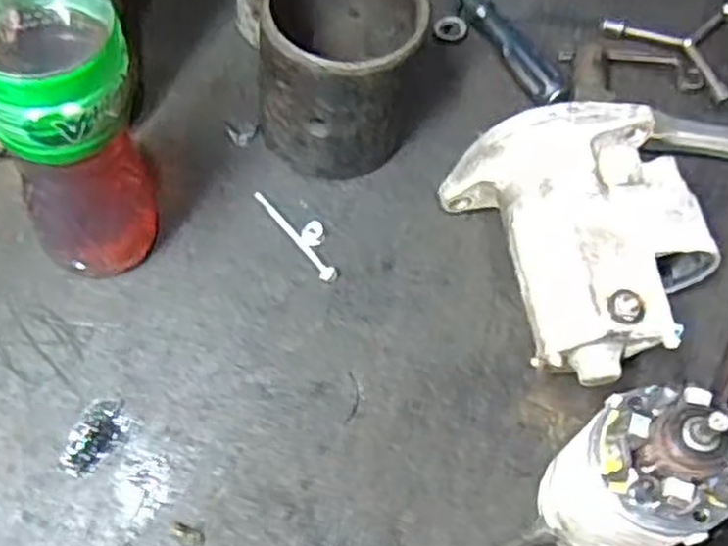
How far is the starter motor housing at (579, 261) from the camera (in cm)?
49.8
